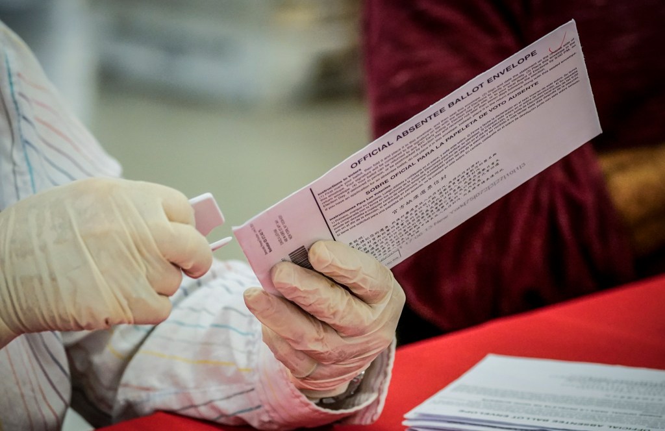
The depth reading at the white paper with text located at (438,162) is 0.60 metres.
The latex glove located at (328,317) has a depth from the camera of 0.61 metres.
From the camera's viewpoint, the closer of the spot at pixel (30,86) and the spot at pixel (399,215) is the spot at pixel (399,215).
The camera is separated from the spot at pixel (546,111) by 0.62 metres.
